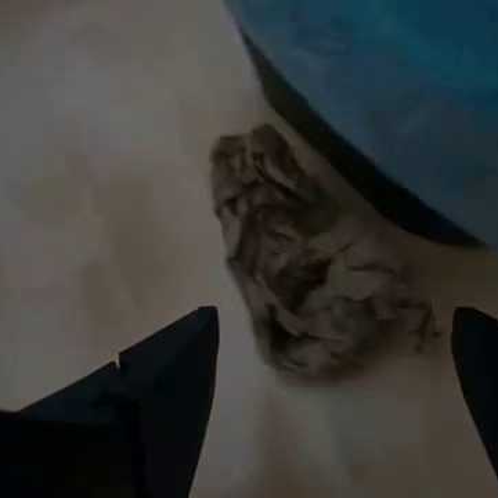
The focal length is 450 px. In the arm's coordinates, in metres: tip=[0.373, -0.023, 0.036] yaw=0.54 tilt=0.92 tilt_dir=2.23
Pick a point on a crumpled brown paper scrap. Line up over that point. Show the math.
Crumpled brown paper scrap: pixel (307, 282)
Where the gripper would land: (341, 365)
Offset right in the image ≈ -0.008 m
Offset up in the image ≈ 0.021 m
Image right, in the arm's axes = (cos(yaw), sin(yaw)) = (cos(0.54), sin(0.54)) = (0.858, 0.514)
Image up, in the arm's axes = (-sin(yaw), cos(yaw)) = (-0.514, 0.858)
Move = offset right × image right + offset up × image up = -0.008 × (0.858, 0.514) + 0.021 × (-0.514, 0.858) = (-0.018, 0.014) m
Goal = tip + move = (0.373, -0.023) + (-0.018, 0.014) = (0.355, -0.009) m
Distance to move = √((-0.018)² + 0.014²) = 0.023 m
Already lined up (within 0.02 m)? 0.023 ≥ 0.02, so no
